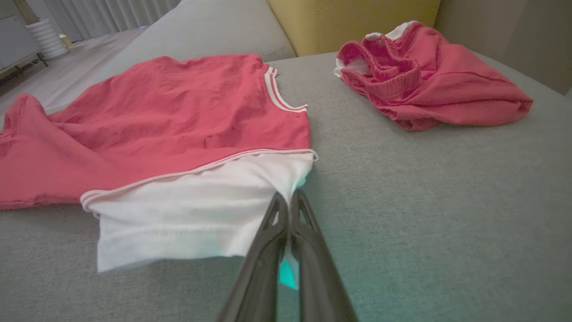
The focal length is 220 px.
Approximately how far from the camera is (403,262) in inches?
5.31

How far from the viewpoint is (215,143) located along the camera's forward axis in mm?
207

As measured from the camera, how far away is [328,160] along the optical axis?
0.627 feet

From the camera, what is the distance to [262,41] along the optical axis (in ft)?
1.884

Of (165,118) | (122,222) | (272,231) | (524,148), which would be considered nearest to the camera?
(272,231)

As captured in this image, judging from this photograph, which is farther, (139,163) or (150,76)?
(150,76)

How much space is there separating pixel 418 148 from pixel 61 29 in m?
4.578

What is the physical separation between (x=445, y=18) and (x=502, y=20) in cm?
12.9

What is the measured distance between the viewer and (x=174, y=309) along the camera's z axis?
134mm

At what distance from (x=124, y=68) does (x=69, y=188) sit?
512 millimetres

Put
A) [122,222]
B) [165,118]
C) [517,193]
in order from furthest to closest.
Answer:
[165,118] > [517,193] > [122,222]

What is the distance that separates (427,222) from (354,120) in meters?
0.120

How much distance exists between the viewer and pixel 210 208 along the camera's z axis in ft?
0.387

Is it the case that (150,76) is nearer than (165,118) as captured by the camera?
No

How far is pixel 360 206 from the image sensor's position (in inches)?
6.35

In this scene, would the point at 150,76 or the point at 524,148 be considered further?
the point at 150,76

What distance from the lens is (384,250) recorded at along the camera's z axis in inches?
5.53

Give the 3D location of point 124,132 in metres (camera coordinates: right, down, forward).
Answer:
(-0.174, -0.051, 0.233)

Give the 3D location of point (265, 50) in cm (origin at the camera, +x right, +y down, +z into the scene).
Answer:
(-5.4, -32.7, 55.3)

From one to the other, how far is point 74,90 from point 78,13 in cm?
229.7

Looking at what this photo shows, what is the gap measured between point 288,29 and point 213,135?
1.955 feet

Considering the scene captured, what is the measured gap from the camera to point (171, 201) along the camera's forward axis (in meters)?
0.127

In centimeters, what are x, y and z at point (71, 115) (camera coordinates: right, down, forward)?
(-27.4, -8.2, 26.9)
